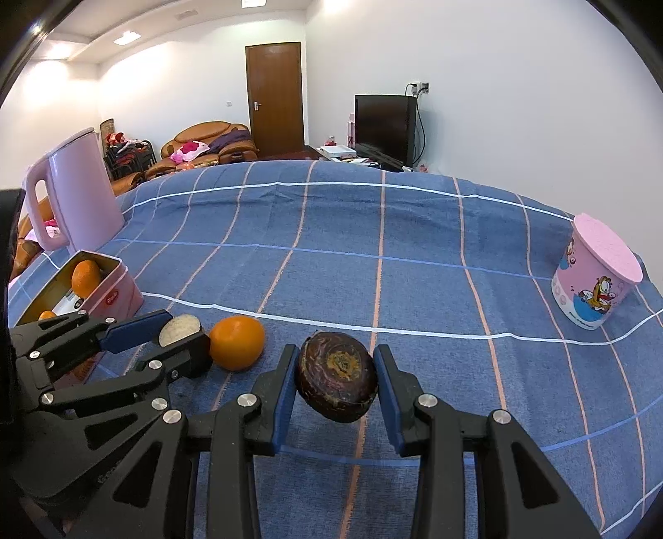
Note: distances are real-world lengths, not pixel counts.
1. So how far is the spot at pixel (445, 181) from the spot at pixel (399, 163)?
129.4 centimeters
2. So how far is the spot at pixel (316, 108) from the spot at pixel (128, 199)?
356.5 centimeters
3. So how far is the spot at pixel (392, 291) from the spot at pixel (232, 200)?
22.9 centimeters
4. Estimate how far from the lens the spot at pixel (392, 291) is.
20.8 centimeters
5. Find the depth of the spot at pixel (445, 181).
26.4 centimeters
